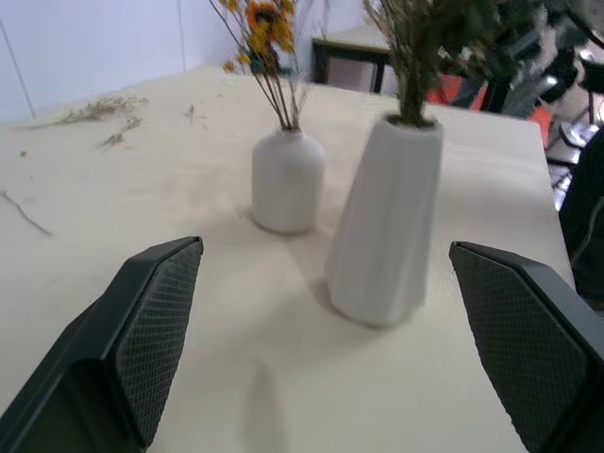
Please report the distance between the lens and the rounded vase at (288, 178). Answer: 12.7 inches
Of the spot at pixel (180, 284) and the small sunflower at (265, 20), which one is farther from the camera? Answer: the small sunflower at (265, 20)
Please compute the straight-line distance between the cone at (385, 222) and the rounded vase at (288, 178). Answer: 4.7 inches
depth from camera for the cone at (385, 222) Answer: 9.1 inches
